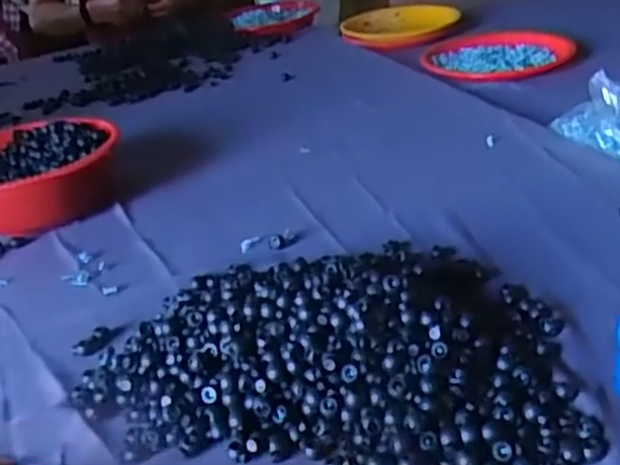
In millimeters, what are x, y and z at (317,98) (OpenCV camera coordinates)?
(11, -214, 1239)

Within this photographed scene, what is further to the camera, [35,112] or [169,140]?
[35,112]

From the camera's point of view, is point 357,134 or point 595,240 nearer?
point 595,240

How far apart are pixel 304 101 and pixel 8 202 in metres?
0.497

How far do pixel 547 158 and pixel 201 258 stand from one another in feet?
1.402

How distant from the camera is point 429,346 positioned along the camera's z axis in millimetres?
564

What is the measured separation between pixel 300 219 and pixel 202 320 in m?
0.268

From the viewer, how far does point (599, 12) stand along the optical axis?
1551 mm

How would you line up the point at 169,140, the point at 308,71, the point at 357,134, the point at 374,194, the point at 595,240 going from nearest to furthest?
the point at 595,240, the point at 374,194, the point at 357,134, the point at 169,140, the point at 308,71

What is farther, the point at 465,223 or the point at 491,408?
the point at 465,223

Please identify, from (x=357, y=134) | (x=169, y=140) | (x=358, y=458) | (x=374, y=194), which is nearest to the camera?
(x=358, y=458)

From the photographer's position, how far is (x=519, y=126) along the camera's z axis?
3.314 feet

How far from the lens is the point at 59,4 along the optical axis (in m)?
1.941

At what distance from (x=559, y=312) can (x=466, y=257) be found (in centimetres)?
12.6

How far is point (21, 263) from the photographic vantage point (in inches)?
35.08

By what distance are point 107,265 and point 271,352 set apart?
13.03 inches

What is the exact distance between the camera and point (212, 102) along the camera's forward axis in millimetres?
1338

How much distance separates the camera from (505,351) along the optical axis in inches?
22.64

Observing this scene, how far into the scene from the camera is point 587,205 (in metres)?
0.798

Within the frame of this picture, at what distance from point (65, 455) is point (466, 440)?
298mm

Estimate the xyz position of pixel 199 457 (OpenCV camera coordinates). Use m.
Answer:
(-0.078, 0.159, 0.550)

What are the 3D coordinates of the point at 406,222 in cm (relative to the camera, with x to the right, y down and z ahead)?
(10.4, -1.0, 83.7)

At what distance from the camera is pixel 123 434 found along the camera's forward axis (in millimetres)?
585
